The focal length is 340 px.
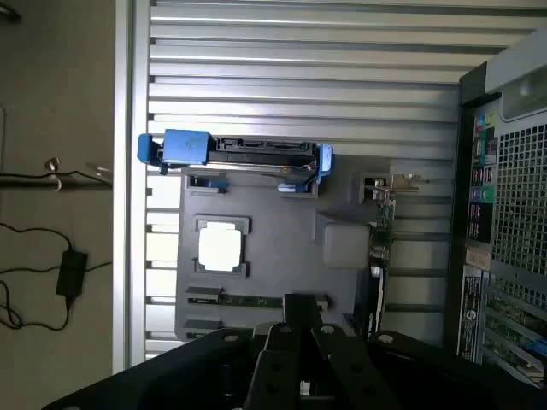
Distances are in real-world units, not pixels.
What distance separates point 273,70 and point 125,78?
0.158m

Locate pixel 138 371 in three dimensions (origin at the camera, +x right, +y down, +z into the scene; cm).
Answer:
(-3.4, 4.1, 8.5)

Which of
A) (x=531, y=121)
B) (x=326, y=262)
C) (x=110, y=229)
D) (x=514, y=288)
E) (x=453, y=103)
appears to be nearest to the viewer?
(x=326, y=262)

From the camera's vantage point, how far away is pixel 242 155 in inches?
8.06

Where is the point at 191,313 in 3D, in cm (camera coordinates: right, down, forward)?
(-8.7, 11.3, 36.1)

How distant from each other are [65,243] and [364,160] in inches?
49.12

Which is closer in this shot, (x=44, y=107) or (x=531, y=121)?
(x=531, y=121)

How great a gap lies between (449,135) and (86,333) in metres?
1.377

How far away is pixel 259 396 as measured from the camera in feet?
0.233

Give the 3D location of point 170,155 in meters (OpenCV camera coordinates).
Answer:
(-0.061, -0.031, 0.199)

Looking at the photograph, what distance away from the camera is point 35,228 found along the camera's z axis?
1239mm

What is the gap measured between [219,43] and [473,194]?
1.002ft

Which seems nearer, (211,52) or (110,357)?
(211,52)

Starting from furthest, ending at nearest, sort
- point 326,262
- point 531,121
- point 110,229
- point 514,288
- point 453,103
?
1. point 110,229
2. point 453,103
3. point 514,288
4. point 531,121
5. point 326,262

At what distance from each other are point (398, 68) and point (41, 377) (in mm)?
1586

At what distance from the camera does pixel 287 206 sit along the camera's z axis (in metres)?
0.353

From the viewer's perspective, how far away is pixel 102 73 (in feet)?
4.034

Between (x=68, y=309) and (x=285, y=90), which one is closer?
(x=285, y=90)

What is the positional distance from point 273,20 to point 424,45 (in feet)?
0.530

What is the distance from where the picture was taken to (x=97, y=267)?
1234mm

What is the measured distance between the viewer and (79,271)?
1.219 m

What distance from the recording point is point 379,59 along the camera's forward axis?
35.3 cm

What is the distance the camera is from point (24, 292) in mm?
1254
